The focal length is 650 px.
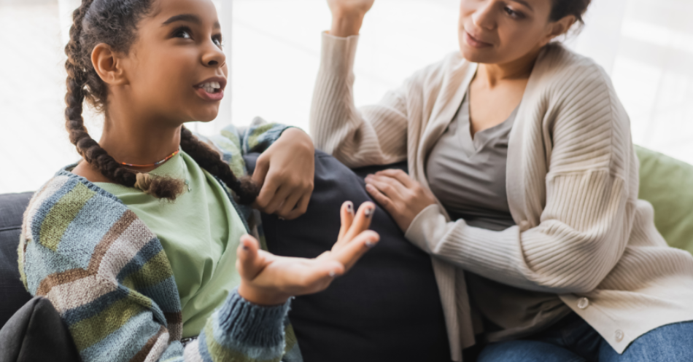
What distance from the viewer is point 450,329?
136 centimetres

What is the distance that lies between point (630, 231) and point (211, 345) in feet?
3.17

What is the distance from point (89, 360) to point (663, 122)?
243 cm

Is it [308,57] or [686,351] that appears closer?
[686,351]

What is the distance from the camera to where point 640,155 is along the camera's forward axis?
5.66ft

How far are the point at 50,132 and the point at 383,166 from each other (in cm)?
80

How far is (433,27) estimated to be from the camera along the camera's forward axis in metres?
2.01

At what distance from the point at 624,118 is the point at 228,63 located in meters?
0.97

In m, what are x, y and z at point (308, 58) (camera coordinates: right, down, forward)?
(-0.11, -0.35, 1.86)

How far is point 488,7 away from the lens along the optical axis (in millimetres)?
1287

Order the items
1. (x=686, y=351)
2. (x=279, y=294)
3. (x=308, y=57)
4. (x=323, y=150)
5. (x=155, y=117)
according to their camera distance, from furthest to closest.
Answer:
(x=308, y=57) > (x=323, y=150) > (x=686, y=351) > (x=155, y=117) > (x=279, y=294)

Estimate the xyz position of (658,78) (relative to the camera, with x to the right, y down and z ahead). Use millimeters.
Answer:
(1198, -396, 2519)

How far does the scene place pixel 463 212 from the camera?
1.47 m

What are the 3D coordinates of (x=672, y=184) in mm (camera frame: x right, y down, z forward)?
(819, 9, 1655)

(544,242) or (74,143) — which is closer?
(74,143)

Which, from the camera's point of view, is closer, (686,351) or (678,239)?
(686,351)

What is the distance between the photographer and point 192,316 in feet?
3.32

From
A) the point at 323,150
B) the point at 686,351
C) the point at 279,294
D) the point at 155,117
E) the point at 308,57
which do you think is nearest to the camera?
the point at 279,294

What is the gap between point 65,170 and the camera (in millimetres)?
997

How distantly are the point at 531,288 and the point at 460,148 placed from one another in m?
0.33

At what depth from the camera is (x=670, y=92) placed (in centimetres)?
256

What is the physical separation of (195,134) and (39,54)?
51 centimetres

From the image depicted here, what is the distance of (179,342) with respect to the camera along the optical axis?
2.93ft
